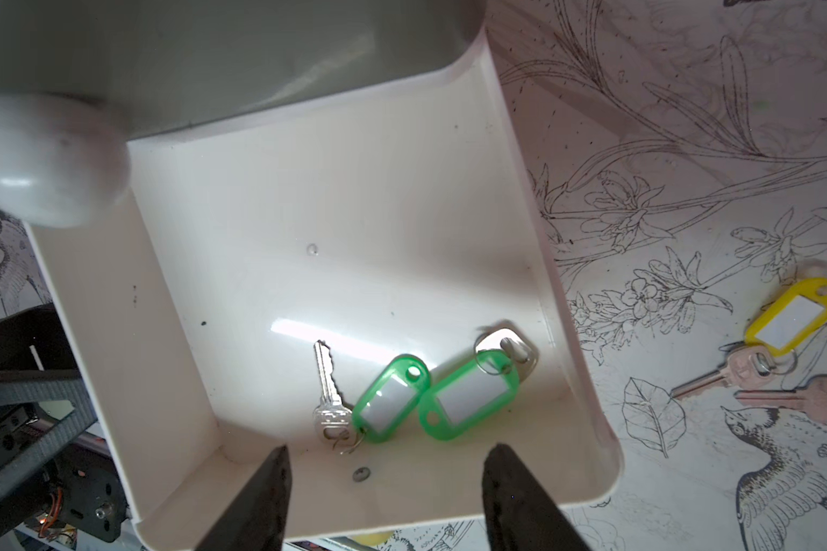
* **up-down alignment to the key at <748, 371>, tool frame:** 5.7 cm down
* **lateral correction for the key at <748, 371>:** right
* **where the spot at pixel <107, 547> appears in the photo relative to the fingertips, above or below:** below
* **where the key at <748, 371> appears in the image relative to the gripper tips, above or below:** above
